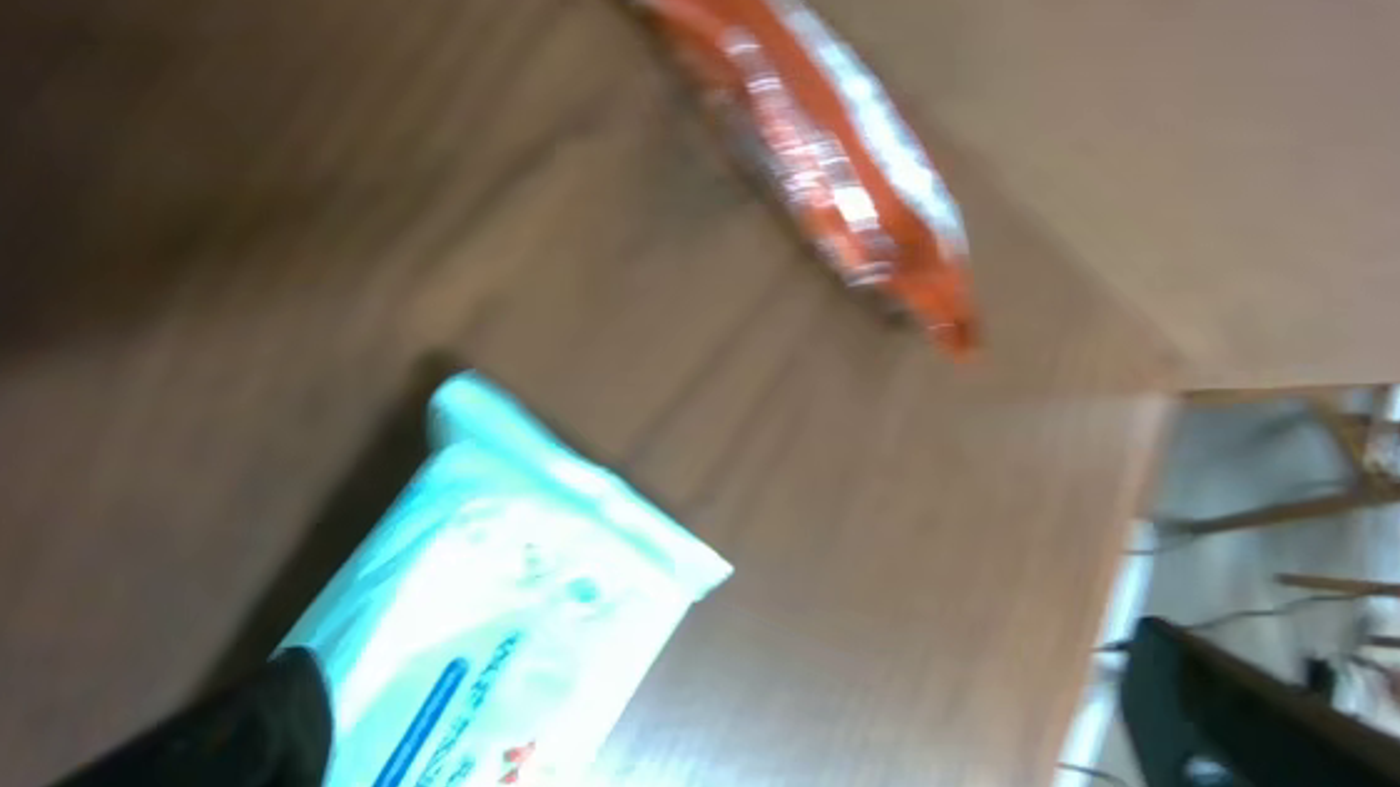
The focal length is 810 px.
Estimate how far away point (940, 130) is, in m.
0.30
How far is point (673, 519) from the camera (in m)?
0.24
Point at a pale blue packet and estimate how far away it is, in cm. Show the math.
Location: (496, 636)
Edge pixels: (332, 578), (596, 748)
Size in pixels = sqrt((596 - 332)^2 + (748 - 578)^2) = 314 px
True size ≈ 8.1 cm
Distance = focal length * true size / size in pixels = 810 * 8.1 / 314 = 20.9 cm
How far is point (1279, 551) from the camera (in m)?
1.75
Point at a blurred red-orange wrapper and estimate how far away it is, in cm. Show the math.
Location: (795, 118)
Edge pixels: (761, 176), (880, 86)
Size in pixels = sqrt((880 - 761)^2 + (176 - 86)^2) = 149 px
True size ≈ 4.9 cm
Distance = focal length * true size / size in pixels = 810 * 4.9 / 149 = 26.6 cm
